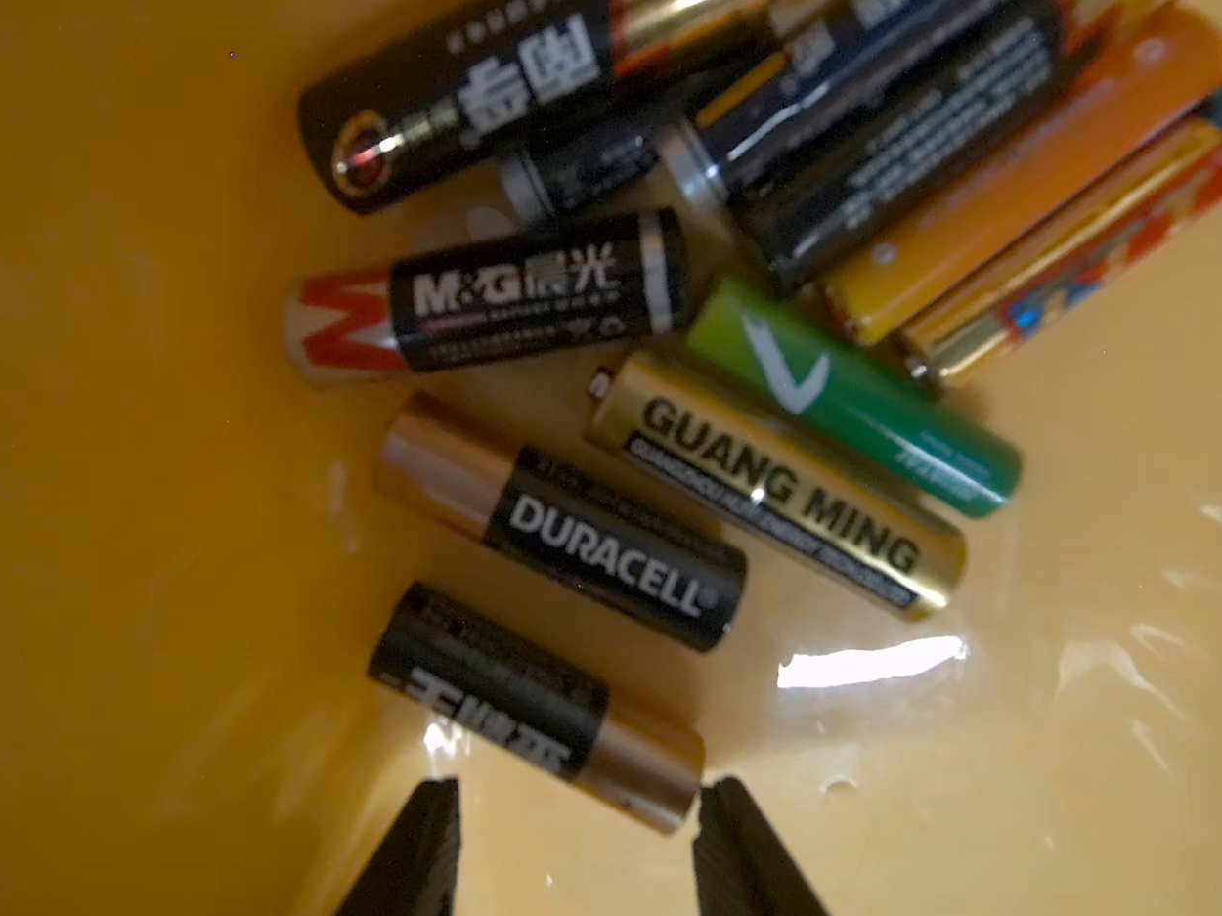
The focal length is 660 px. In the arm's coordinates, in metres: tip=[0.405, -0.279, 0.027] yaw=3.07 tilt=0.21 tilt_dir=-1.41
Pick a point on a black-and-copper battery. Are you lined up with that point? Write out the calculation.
Black-and-copper battery: pixel (537, 706)
Where the gripper would land: (582, 805)
Offset right in the picture ≈ -0.006 m
Offset up in the picture ≈ 0.017 m
Picture right, in the arm's axes = (cos(yaw), sin(yaw)) = (cos(3.07), sin(3.07)) = (-0.997, 0.072)
Picture up, in the arm's axes = (-sin(yaw), cos(yaw)) = (-0.072, -0.997)
Move = offset right × picture right + offset up × picture up = -0.006 × (-0.997, 0.072) + 0.017 × (-0.072, -0.997) = (0.005, -0.017) m
Goal = tip + move = (0.405, -0.279) + (0.005, -0.017) = (0.410, -0.296) m
Length of the move = √(0.005² + (-0.017)²) = 0.018 m
Lined up (within 0.02 m)? 0.018 < 0.02, so yes
